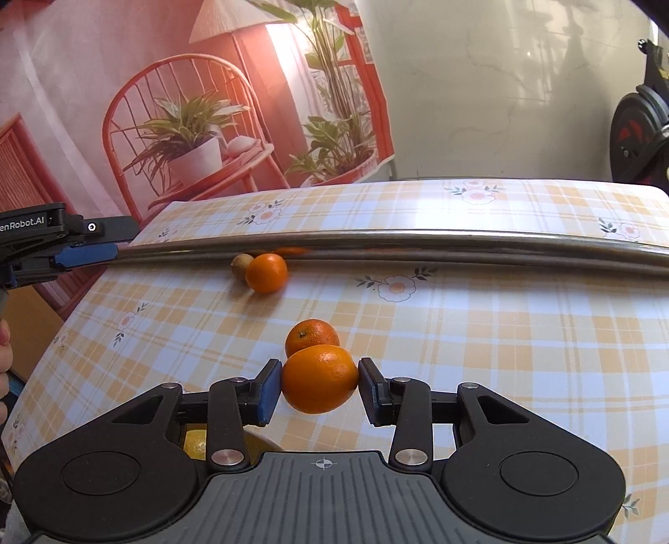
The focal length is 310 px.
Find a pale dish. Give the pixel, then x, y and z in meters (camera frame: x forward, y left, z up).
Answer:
(261, 439), at (0.158, 0.032, -0.081)

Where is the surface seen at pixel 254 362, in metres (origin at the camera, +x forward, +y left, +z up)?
(0.241, 0.052, -0.055)

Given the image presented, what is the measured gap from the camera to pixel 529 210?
26.6cm

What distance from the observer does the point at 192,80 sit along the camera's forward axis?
1.886 ft

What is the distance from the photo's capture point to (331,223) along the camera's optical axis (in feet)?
1.142

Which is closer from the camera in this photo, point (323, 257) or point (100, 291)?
point (323, 257)

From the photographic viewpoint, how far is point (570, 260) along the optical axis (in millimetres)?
191

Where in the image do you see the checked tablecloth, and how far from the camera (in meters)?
(501, 334), 0.190 meters

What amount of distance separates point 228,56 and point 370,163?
2.033 feet

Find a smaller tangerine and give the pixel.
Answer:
[311,337]

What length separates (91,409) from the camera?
25.2 centimetres

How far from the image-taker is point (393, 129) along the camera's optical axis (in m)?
1.074

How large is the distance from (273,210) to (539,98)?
119.7 cm

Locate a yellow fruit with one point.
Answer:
(196,443)

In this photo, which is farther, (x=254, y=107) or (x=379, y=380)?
(x=254, y=107)

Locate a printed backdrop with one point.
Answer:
(208, 104)

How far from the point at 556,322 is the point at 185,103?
79.7 cm

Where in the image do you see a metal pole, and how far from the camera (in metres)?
(418, 245), 0.248 metres

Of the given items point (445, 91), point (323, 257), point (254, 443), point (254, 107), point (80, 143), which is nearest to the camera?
point (254, 443)

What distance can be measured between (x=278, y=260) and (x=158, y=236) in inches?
12.99

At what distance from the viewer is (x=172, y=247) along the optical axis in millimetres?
375

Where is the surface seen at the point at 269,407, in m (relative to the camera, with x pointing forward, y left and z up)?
(0.098, 0.017, -0.038)

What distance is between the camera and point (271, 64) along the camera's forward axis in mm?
674
